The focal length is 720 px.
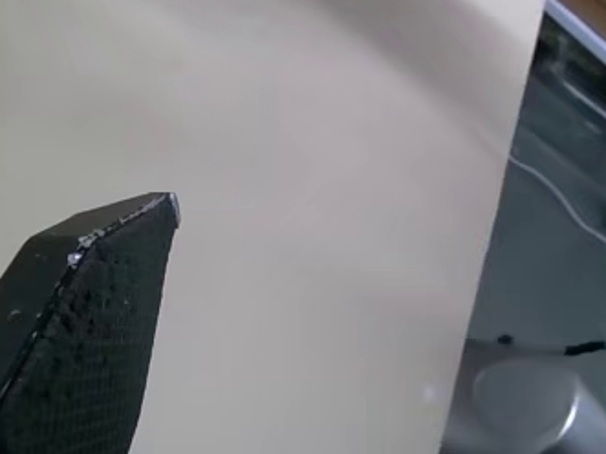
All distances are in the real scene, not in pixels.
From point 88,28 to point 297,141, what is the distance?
0.252 ft

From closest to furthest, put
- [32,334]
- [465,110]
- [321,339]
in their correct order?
1. [32,334]
2. [321,339]
3. [465,110]

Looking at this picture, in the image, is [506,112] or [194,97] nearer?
[194,97]

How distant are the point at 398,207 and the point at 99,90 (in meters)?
0.108

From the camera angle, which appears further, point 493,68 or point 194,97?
point 493,68

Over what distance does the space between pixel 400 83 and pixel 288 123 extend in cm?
6.8

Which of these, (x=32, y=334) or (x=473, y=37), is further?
(x=473, y=37)

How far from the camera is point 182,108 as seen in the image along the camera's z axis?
0.231m

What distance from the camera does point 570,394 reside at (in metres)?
0.411

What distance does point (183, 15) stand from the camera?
25.3cm

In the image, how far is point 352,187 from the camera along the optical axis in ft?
0.824

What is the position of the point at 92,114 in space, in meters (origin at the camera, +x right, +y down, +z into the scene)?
(-0.061, -0.033, 0.214)

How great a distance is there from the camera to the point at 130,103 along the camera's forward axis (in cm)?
22.3

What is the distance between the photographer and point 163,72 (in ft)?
0.775

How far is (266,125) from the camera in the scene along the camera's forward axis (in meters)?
0.246

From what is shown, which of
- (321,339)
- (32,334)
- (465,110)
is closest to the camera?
(32,334)

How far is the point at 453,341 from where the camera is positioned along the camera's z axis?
23.8 cm

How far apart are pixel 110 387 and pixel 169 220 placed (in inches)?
1.04

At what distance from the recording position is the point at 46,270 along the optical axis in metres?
0.074

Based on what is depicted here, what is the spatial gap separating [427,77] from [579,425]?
22.5 centimetres

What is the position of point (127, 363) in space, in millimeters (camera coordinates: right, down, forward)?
(-20, 15, 86)

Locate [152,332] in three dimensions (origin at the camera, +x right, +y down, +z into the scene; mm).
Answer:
(-19, 13, 96)

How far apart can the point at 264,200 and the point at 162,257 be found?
13.1cm
